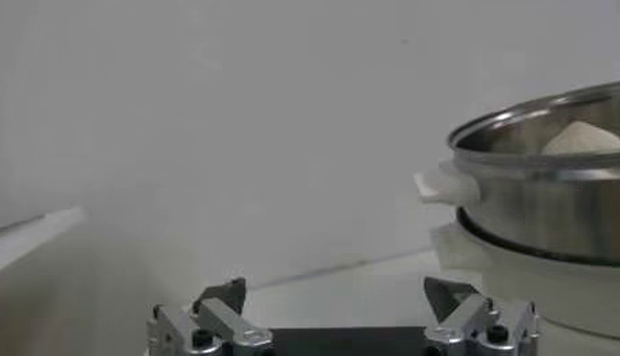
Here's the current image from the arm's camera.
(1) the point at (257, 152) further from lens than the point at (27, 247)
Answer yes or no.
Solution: yes
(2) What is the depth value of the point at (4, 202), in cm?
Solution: 72.7 cm
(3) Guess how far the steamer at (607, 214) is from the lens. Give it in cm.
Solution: 26.1 cm
